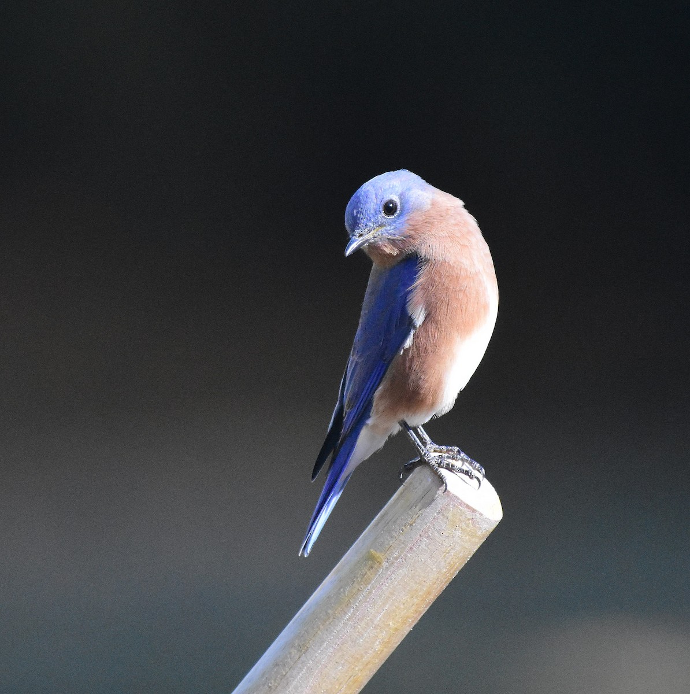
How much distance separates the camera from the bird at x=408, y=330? 0.395 m.
